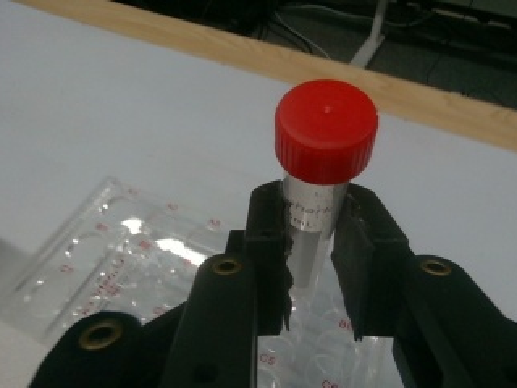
- Find the distance between the red cap and the camera. No need to be exact. Spell it out.
- three inches
- Is the red cap's width under 2 inches? True or false?
- true
